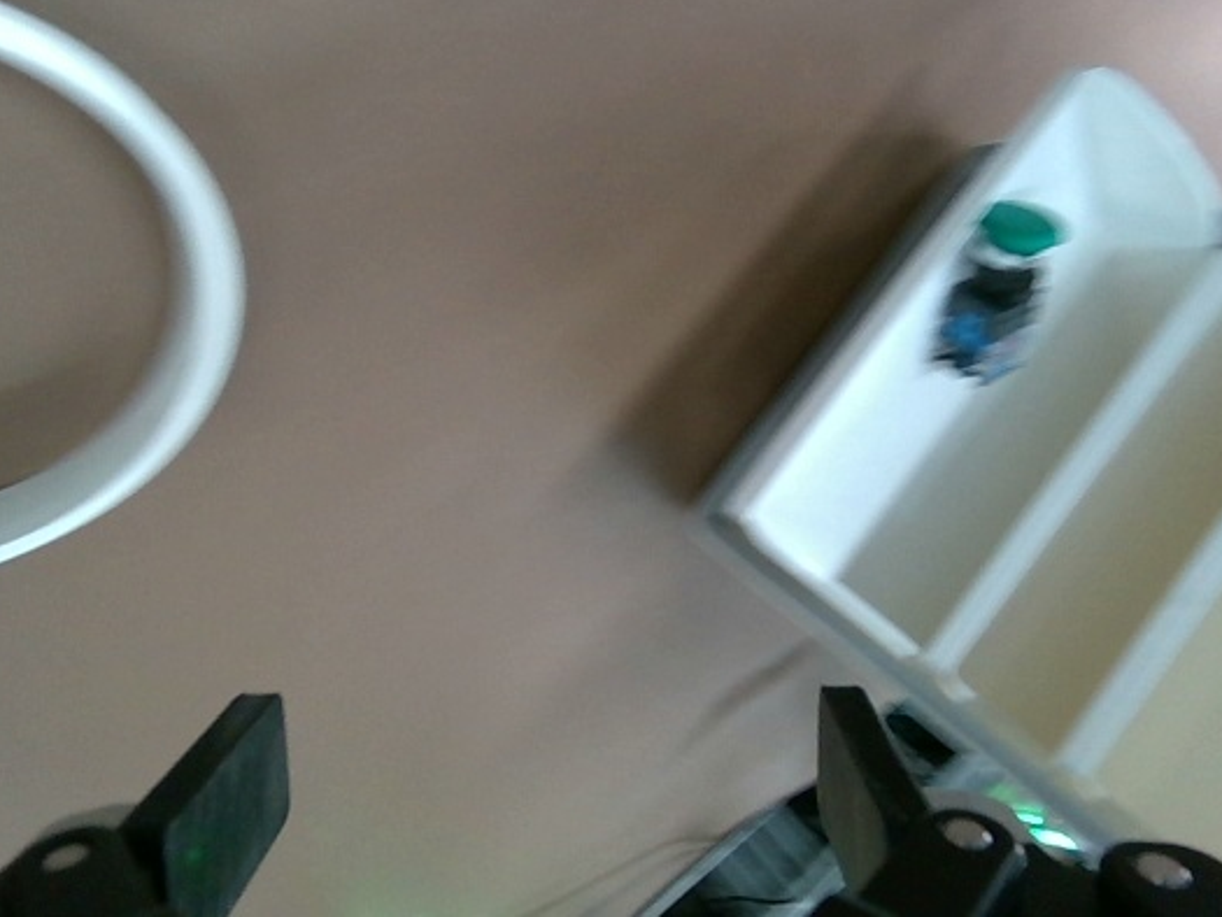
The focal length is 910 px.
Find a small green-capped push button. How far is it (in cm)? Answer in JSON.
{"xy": [1018, 229], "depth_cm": 48.2}
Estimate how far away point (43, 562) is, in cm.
29.6
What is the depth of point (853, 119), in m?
0.445
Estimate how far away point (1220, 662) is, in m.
0.383
